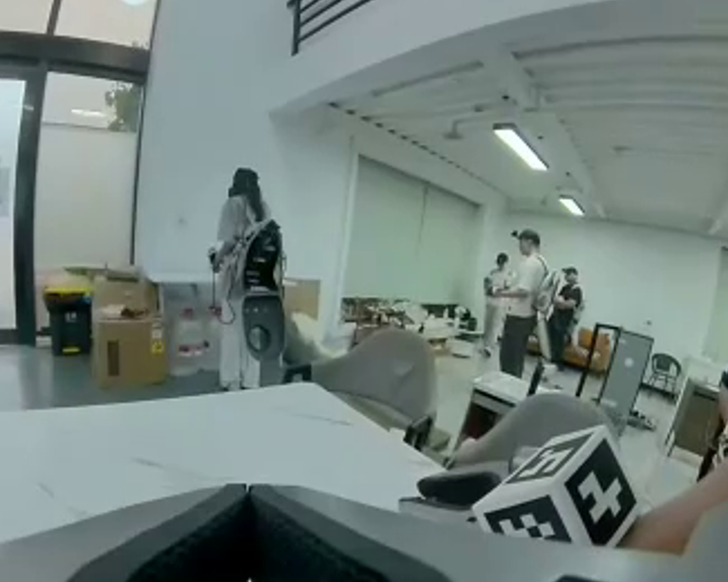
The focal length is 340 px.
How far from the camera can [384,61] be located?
214.6cm

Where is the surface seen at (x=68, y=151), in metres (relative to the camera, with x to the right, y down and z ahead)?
(-2.249, -1.237, 1.934)

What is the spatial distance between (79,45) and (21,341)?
2.588 metres

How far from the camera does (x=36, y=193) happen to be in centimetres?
178.9

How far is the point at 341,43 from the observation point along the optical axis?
2380 millimetres

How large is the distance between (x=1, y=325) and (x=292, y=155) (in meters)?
3.152

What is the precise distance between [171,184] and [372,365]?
2362mm

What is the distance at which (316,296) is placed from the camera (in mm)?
3746

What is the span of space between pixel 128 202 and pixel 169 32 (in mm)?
1579

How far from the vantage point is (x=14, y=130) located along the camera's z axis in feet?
5.113

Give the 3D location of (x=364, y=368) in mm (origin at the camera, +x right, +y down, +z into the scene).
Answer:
(7, 274, 1218)

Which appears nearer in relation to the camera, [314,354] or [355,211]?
[314,354]

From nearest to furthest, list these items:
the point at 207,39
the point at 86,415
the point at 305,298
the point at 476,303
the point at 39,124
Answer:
the point at 86,415
the point at 39,124
the point at 207,39
the point at 305,298
the point at 476,303

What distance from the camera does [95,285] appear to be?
73.62 inches

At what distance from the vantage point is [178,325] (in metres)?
2.123

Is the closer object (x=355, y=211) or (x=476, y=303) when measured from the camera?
(x=355, y=211)

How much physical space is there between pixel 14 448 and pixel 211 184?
290.9 centimetres

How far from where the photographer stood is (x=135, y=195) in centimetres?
236.6

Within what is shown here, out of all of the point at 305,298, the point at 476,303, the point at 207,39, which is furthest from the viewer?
the point at 476,303

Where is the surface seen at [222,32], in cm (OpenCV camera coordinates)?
(-108.9, -243.7, 255.5)

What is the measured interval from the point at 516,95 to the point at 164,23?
2.877 metres

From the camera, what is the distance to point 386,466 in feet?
1.433

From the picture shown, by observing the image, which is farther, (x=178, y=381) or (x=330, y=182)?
(x=330, y=182)
